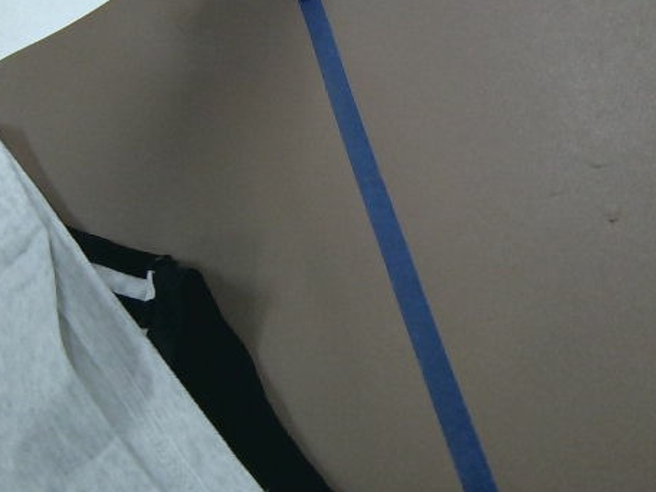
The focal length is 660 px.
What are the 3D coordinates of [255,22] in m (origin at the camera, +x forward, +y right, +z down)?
(0.315, -0.034, -0.106)

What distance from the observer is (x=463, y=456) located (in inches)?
8.25

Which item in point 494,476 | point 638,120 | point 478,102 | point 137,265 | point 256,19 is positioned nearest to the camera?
point 494,476

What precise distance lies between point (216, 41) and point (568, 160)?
0.177 m

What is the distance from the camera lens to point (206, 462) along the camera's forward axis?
236 mm

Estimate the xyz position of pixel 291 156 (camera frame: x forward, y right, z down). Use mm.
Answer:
(279, -15, -38)

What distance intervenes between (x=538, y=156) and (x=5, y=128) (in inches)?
10.57

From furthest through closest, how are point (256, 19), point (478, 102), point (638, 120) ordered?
point (256, 19), point (478, 102), point (638, 120)

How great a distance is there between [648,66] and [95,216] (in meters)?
0.239

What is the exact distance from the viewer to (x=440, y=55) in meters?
0.271

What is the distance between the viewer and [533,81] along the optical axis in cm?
25.1

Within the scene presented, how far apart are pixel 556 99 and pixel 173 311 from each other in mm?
169

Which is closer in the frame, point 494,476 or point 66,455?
point 494,476

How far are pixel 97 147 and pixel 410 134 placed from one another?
154 millimetres

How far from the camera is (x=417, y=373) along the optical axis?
22.5 centimetres

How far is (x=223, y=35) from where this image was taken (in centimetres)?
31.9

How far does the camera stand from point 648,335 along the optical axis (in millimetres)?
203

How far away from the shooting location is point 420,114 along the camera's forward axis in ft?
0.864

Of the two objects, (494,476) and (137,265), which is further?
(137,265)

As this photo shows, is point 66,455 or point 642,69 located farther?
point 66,455

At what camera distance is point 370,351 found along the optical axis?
0.234m

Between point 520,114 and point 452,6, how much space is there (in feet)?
0.207

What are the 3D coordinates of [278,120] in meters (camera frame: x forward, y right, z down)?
(0.289, -0.021, -0.054)
